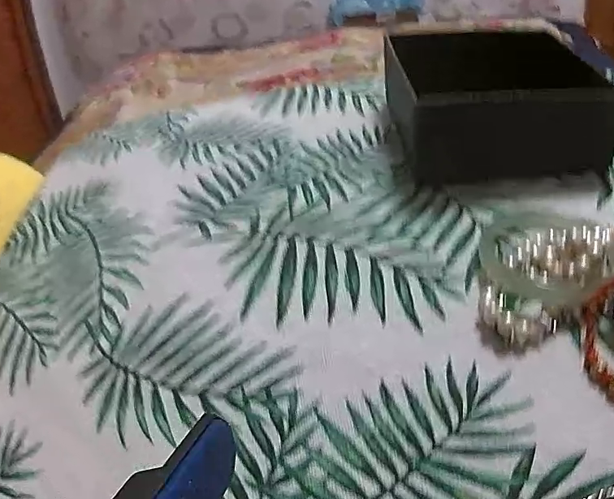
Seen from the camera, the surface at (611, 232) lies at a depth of 8.9 inches.
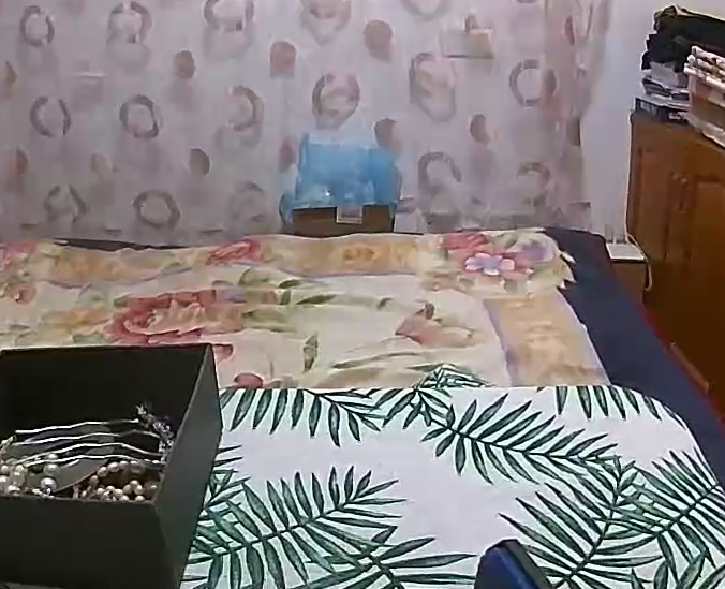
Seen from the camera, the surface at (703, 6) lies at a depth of 73.2 inches.
